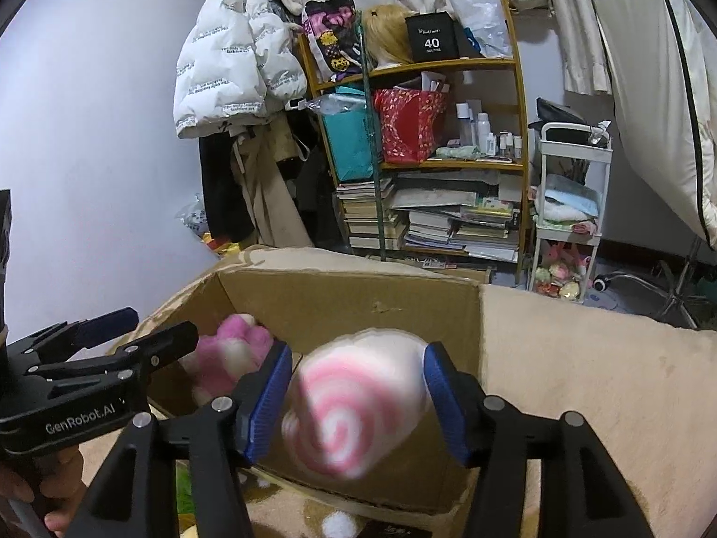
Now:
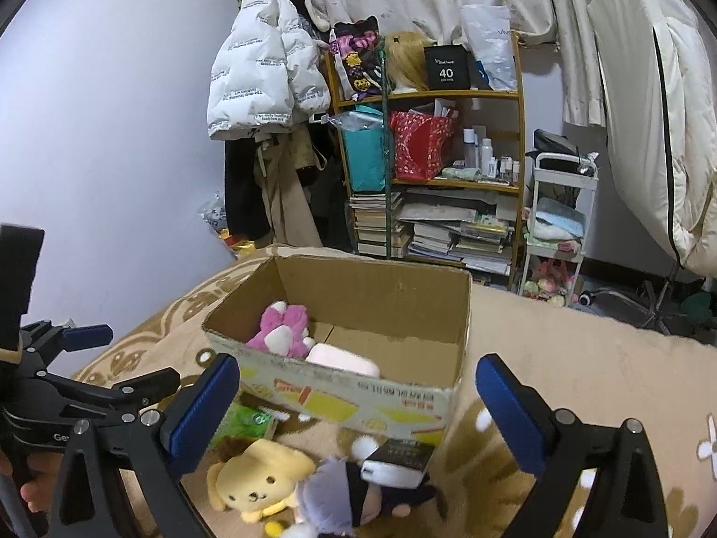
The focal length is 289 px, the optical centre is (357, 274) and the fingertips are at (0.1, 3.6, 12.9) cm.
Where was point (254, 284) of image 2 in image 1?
[193, 310]
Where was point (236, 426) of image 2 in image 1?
[180, 496]
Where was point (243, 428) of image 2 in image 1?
[186, 499]
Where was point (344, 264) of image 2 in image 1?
[301, 279]
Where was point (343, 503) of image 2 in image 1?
out of view
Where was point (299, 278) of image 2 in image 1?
[250, 297]
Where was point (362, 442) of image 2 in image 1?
[336, 519]
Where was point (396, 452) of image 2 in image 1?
out of view
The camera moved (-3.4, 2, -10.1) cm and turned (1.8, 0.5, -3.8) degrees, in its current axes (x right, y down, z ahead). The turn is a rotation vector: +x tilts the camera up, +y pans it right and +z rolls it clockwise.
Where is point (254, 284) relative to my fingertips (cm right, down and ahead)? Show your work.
In image 1: (193, 310)
Lens distortion: too large to triangulate
Depth ≈ 33.3 cm
Right of the camera ≈ -12.4 cm
Down from the camera ≈ 1.2 cm
From the fingertips = (right, down, depth) - fingertips = (-12.4, 1.2, 33.3) - (0.1, 3.6, 12.9) = (-12.5, -2.4, 20.4) cm
Is that point where the fingertips would close? no
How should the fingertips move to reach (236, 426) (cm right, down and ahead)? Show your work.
In image 1: (180, 496)
Lens distortion: too large to triangulate
Depth ≈ 23.9 cm
Right of the camera ≈ -12.0 cm
Down from the camera ≈ 15.1 cm
From the fingertips = (right, down, depth) - fingertips = (-12.0, 15.1, 23.9) - (0.1, 3.6, 12.9) = (-12.1, 11.5, 11.0) cm
Is that point where the fingertips would close? no
